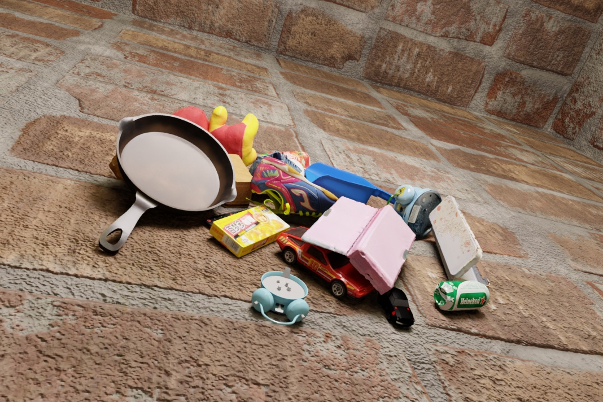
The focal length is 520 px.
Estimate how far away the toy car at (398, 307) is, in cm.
86.4
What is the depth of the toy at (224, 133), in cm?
116.5
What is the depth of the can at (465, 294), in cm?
93.9
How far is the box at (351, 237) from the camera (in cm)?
94.2
